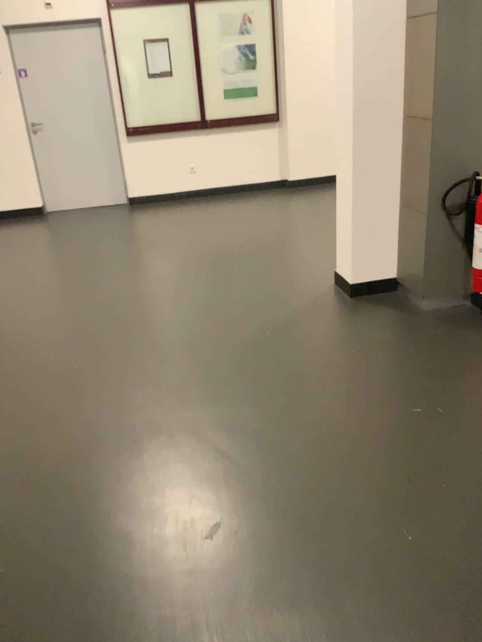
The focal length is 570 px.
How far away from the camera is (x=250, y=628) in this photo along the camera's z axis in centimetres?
158

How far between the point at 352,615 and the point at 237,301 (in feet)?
7.76

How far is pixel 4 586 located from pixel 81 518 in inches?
12.7

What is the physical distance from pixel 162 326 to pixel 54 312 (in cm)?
89

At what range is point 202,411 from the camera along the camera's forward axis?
2613 mm

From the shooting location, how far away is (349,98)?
3.36m

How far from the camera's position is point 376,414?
2491 millimetres

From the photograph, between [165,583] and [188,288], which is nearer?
[165,583]

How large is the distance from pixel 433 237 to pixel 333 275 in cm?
91

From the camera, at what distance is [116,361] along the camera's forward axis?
3.13 meters

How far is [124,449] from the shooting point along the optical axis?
2.39 metres

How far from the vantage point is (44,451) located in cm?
241

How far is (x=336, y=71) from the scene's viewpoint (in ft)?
11.3

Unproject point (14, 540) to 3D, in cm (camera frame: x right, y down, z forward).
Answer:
(-77, 75, 195)

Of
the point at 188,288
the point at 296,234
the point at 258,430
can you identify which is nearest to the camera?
the point at 258,430

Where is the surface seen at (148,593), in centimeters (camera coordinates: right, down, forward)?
(-28, 81, 171)

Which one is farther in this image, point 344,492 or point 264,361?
point 264,361

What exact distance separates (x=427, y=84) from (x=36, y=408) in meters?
2.60

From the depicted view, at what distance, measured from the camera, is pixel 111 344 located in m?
3.32

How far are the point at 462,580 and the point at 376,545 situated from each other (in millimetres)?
262

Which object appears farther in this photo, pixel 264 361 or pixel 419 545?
pixel 264 361

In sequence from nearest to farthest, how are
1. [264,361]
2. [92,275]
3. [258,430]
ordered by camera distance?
[258,430], [264,361], [92,275]

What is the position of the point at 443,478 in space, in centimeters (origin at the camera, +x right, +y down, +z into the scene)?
(73, 57, 207)
